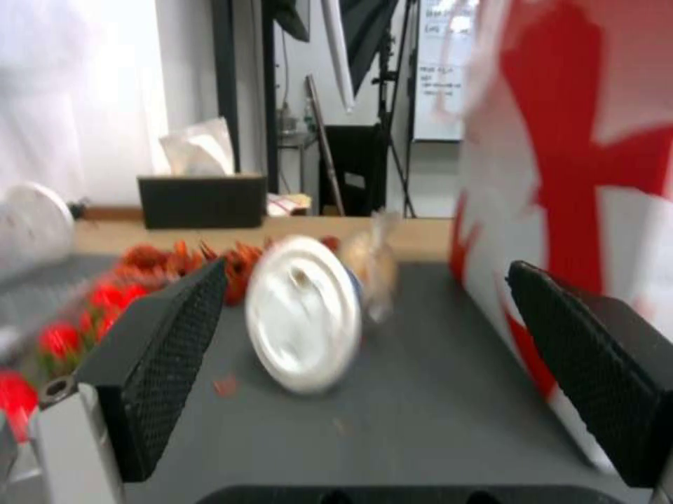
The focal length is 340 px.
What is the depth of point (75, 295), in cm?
36.4
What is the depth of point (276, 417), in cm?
25.1
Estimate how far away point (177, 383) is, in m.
0.086
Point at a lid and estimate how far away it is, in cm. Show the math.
Pixel: (302, 303)
Opposite edges: (250, 337), (356, 292)
Span in the image = √((356 − 250)² + (337 − 292)²) = 115 px
Real span ≈ 8.8 cm
Depth = focal length × real span / span in the image = 340 × 8.8 / 115 = 26.0 cm
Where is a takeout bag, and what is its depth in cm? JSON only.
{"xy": [568, 116], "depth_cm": 22.2}
